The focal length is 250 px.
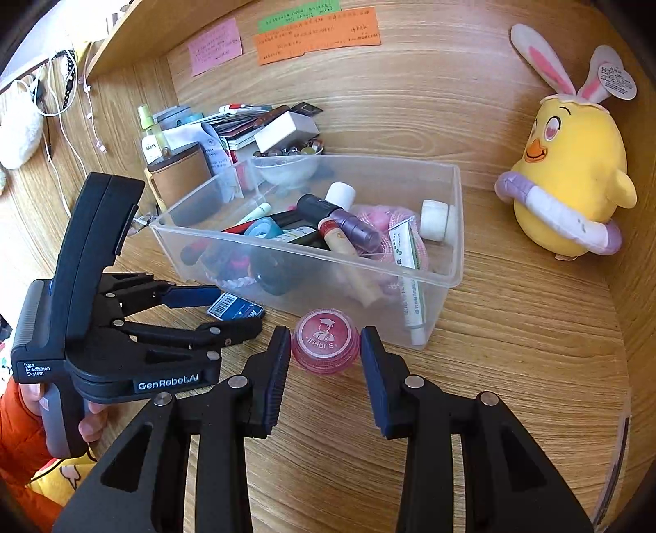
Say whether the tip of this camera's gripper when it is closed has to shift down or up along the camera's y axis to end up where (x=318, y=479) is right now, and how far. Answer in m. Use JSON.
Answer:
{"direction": "down", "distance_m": 0.079}

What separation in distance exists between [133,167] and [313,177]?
42.1 cm

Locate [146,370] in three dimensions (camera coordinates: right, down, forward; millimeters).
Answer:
(-80, 45, 87)

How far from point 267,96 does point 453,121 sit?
307mm

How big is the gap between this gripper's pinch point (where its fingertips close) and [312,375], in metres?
0.044

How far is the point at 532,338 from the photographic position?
139 millimetres

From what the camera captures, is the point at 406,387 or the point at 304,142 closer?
the point at 406,387

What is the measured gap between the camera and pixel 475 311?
171 millimetres

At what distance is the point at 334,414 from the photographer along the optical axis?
13.6 cm

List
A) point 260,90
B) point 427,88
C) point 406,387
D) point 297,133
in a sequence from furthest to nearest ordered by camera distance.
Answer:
point 260,90 > point 297,133 > point 427,88 > point 406,387

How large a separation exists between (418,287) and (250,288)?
133 mm

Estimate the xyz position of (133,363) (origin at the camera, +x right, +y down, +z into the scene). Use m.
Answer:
(-0.086, 0.041, 0.084)

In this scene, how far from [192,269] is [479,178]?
388 mm

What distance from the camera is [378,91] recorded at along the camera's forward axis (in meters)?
0.285

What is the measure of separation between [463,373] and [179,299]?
22.0cm

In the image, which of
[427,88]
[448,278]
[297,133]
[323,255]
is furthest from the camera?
[297,133]

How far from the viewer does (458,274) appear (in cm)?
10.5

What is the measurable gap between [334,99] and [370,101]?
0.188ft

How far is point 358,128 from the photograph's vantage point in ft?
1.109

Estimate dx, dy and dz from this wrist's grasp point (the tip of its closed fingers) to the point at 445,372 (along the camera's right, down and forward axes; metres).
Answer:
(0.078, 0.029, 0.012)

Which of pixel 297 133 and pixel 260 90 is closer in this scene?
pixel 297 133

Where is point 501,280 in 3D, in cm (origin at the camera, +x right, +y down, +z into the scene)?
(16.0, 0.8, 18.6)

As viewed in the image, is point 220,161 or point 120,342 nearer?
point 120,342

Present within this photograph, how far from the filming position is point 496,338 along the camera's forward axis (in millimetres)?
149

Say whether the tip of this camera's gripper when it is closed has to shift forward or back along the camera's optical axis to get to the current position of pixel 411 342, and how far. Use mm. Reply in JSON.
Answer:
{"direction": "forward", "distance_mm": 25}

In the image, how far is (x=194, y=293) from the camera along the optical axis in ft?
0.641

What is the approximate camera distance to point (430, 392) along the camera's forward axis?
2.73 inches
